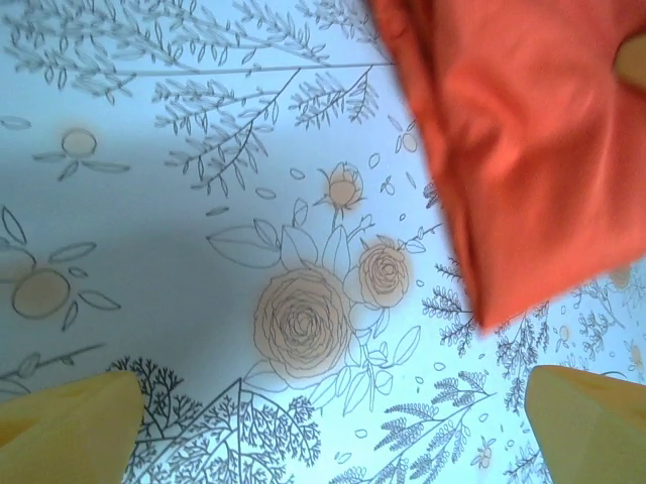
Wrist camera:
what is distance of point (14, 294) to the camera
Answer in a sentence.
The depth is 97 mm.
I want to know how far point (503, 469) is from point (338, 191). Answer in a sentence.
That's roughly 150 mm.
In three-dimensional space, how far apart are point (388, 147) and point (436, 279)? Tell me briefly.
About 63 mm, straight-line.
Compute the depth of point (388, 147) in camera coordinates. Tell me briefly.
About 175 mm.
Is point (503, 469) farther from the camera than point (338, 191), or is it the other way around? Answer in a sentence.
It's point (503, 469).
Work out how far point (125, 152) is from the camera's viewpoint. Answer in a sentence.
I'd say 116 mm.
